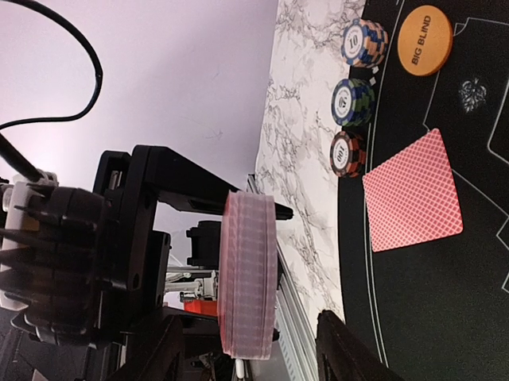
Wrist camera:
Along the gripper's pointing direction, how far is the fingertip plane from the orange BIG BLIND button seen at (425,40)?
9.5 centimetres
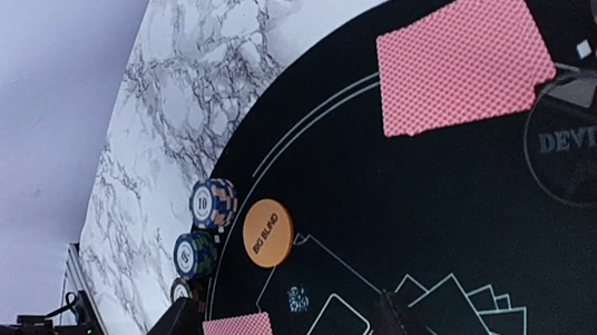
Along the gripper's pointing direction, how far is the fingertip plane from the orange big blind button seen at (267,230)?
14.1 centimetres
